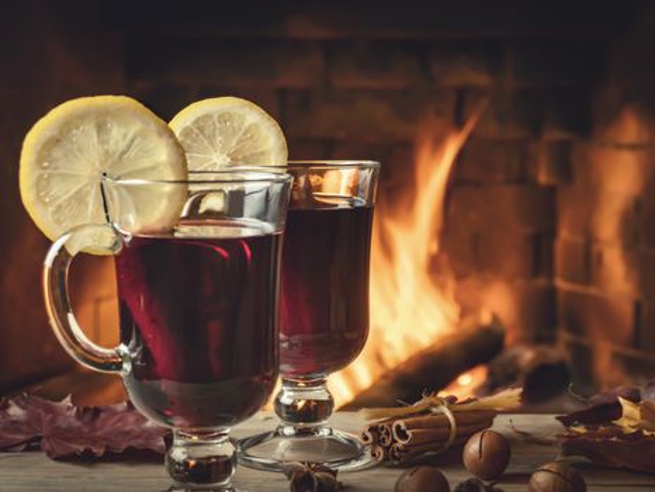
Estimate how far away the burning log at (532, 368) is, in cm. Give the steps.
Opposite edges: (487, 374), (572, 374)
Real span ≈ 7.6 cm
Apparent span = 572 - 487 = 85 px
Focal length ≈ 1910 px
Depth = focal length · real span / apparent span = 1910 · 7.6 / 85 = 170.8 cm
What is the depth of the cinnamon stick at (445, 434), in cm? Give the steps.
Opposite edges: (393, 434), (488, 427)
Real span ≈ 4.5 cm
Apparent span = √((488 - 393)² + (434 - 427)²) = 95 px
Depth = focal length · real span / apparent span = 1910 · 4.5 / 95 = 90.5 cm
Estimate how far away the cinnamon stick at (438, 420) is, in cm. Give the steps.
Opposite edges: (393, 424), (496, 416)
Real span ≈ 4.9 cm
Apparent span = √((496 - 393)² + (424 - 416)²) = 103 px
Depth = focal length · real span / apparent span = 1910 · 4.9 / 103 = 90.9 cm
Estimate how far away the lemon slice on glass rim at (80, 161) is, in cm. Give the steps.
Opposite edges: (23, 204), (168, 124)
Real span ≈ 7.4 cm
Apparent span = √((168 - 23)² + (204 - 124)²) = 166 px
Depth = focal length · real span / apparent span = 1910 · 7.4 / 166 = 85.1 cm
